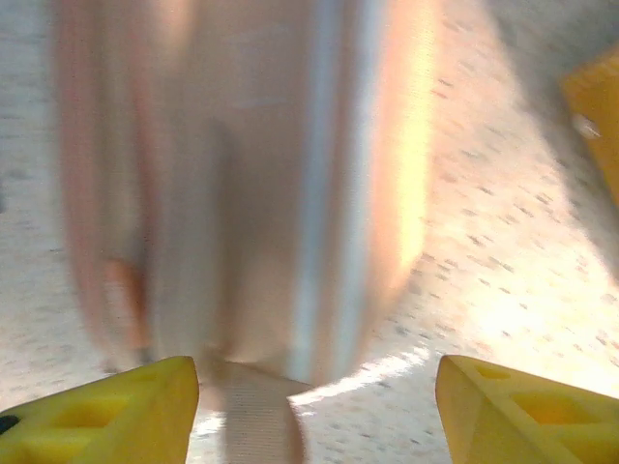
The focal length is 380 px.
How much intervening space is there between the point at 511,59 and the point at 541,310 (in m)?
0.09

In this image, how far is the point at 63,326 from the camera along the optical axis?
0.16 metres

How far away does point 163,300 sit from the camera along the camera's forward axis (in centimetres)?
15.3

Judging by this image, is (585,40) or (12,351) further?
(12,351)

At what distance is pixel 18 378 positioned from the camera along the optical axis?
6.61 inches

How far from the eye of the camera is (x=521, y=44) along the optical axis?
4.85 inches

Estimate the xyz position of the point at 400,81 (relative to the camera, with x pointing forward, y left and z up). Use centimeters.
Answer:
(13.0, -3.1, 5.3)

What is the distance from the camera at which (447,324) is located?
0.461 feet

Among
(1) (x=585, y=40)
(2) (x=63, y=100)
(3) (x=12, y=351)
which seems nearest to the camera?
(1) (x=585, y=40)

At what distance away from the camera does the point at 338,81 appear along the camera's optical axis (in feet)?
0.43

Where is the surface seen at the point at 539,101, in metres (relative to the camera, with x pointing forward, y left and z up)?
(0.125, -0.076, 0.045)

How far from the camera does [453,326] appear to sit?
140 millimetres

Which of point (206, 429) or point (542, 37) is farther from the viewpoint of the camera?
point (206, 429)

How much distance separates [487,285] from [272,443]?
0.330 ft

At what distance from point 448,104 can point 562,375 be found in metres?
0.11

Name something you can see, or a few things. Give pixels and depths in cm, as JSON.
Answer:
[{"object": "pencil case", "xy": [251, 184], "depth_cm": 14.2}]

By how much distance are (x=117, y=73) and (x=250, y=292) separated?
0.10 m

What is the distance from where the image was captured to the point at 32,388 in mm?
168
